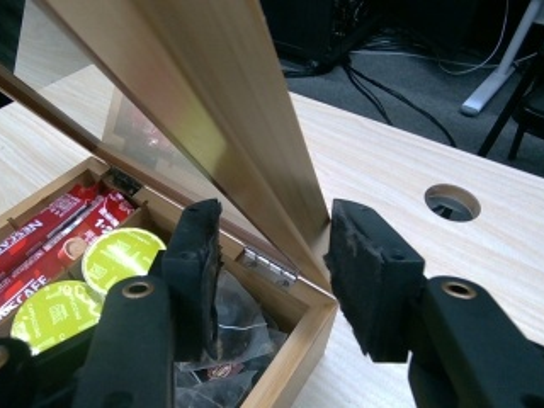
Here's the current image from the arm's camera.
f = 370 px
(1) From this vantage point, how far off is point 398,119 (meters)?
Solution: 1.55
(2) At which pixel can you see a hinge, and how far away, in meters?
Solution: 269,266, 0.22 m
